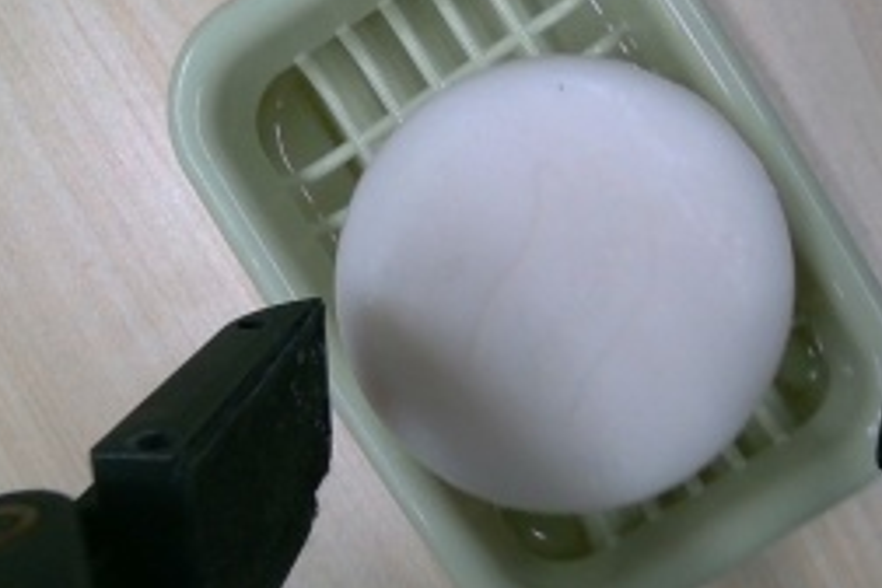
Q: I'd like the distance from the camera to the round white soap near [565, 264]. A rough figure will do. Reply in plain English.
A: About 4 inches from the camera.
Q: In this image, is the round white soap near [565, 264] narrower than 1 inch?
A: no
